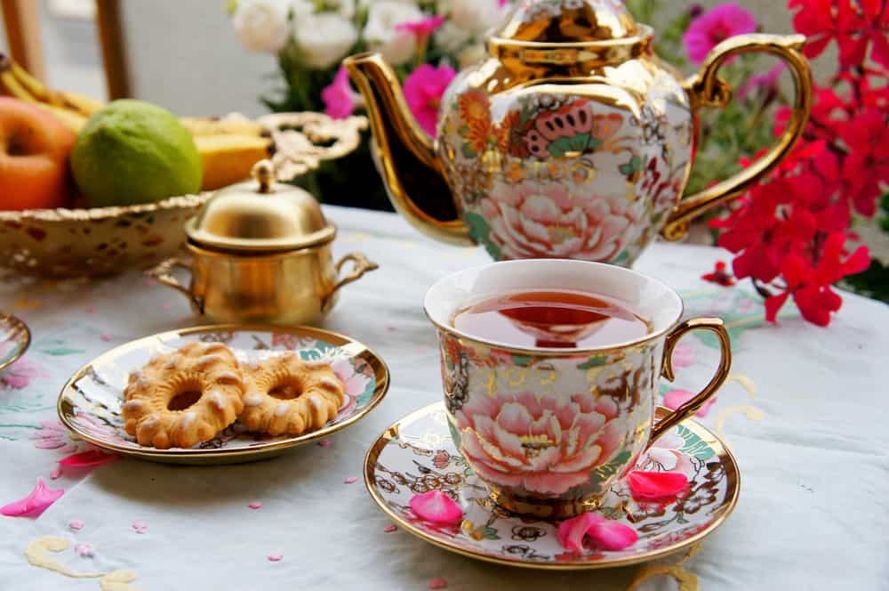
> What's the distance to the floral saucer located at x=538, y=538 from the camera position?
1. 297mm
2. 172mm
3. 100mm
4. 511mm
4. 511mm
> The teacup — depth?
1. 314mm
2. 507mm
2. 507mm
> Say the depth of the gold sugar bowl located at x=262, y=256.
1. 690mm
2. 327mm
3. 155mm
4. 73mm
1. 690mm
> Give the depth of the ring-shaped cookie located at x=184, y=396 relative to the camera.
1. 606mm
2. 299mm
1. 606mm
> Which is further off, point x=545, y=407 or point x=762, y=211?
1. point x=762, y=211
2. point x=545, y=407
1. point x=762, y=211
